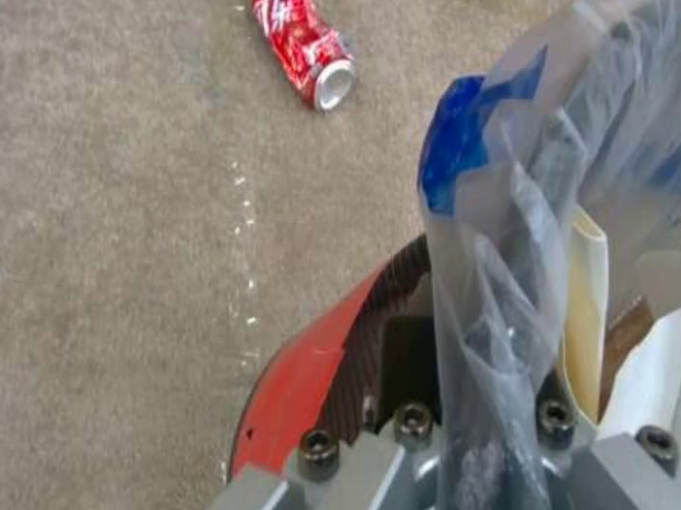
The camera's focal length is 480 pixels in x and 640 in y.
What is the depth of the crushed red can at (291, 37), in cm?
50.6
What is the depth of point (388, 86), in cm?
59.5
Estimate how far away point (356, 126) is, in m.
0.558
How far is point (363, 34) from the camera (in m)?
0.603
